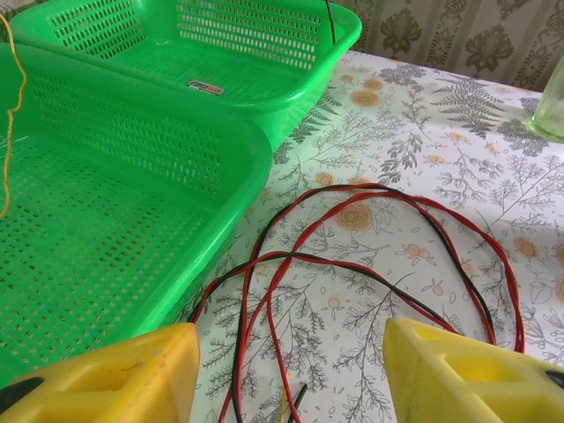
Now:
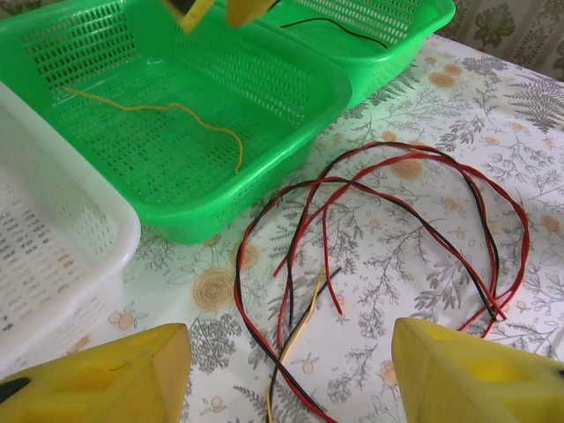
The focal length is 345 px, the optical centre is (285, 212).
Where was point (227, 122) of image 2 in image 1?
[122, 204]
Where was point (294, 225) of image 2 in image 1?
[233, 334]
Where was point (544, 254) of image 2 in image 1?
[532, 289]
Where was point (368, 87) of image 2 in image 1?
[288, 122]
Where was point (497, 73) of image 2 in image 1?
[417, 81]
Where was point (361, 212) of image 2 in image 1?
[314, 291]
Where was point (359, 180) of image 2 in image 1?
[302, 246]
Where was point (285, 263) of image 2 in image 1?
[230, 401]
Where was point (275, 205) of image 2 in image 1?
[202, 311]
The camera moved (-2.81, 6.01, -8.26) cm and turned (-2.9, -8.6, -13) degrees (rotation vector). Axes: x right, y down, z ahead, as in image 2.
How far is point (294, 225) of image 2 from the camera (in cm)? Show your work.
Same point in image 1: (233, 334)
Lens distortion: small
Without the rotation = (233, 334) rotated by (2.9, 8.6, 13) degrees = (262, 304)
Parallax in y = 304 - 225 = 79 px
Pixels from centre = 304 - 212 = 92 px
Depth = (focal length * move down - pixels from centre * move ahead) / parallax = (345 * 6.01 - 92 * (-8.26)) / 79 = (2073.45 - (-759.92)) / 79 = 2833.37 / 79 = 35.9 cm
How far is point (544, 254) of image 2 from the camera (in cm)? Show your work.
Same point in image 1: (532, 289)
Lens distortion: small
Without the rotation = (532, 289) rotated by (2.9, 8.6, 13) degrees = (589, 345)
Parallax in y = 345 - 254 = 91 px
Pixels from centre = 345 - 212 = 133 px
Depth = (focal length * move down - pixels from centre * move ahead) / parallax = (345 * 6.01 - 133 * (-8.26)) / 91 = (2073.45 - (-1098.58)) / 91 = 3172.03 / 91 = 34.9 cm
